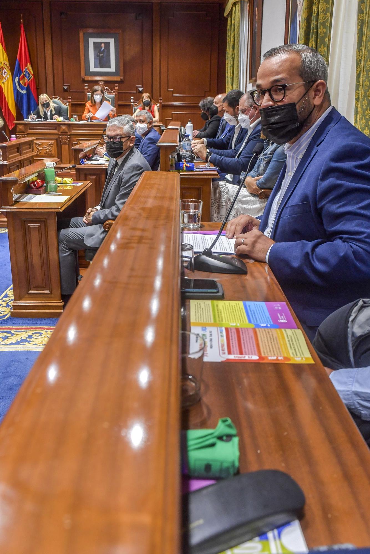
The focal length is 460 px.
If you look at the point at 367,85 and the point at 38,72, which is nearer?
the point at 367,85

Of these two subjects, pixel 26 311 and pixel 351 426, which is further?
pixel 26 311

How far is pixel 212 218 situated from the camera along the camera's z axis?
173 inches

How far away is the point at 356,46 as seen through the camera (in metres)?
2.88

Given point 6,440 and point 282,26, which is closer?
point 6,440

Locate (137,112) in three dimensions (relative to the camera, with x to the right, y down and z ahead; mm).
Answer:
(-615, -2124, 5922)

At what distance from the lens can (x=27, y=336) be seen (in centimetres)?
299

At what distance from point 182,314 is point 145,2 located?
10.4 metres

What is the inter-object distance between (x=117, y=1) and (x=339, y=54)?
803 cm

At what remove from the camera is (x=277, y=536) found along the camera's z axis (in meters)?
0.60

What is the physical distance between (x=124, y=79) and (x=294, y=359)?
1028 cm

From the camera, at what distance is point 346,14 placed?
315 cm

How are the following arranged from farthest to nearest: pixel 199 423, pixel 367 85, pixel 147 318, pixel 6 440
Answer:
1. pixel 367 85
2. pixel 199 423
3. pixel 147 318
4. pixel 6 440

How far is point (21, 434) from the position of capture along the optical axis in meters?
0.38

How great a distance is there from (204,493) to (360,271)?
105 centimetres

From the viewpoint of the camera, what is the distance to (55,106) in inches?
341

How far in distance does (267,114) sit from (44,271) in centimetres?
211

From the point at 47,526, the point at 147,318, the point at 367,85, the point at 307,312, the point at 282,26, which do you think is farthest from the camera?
the point at 282,26

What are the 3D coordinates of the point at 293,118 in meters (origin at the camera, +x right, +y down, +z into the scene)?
(0.40, -0.58, 1.68)

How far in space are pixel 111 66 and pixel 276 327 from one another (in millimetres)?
10271

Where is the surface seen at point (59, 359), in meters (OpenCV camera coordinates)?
(-0.13, 0.09, 0.48)

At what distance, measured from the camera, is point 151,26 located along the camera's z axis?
9898mm

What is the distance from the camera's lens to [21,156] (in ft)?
19.3
